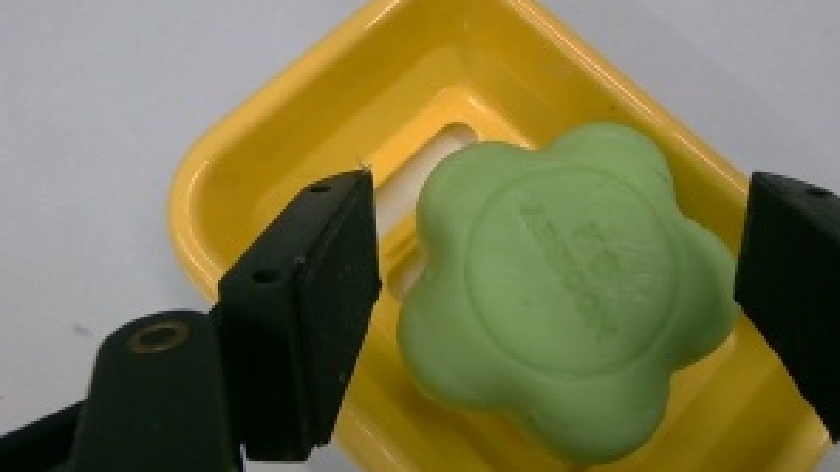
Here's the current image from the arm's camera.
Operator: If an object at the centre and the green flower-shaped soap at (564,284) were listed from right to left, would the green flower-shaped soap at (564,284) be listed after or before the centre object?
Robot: Before
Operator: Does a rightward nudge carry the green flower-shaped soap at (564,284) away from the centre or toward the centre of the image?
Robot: Away from the centre
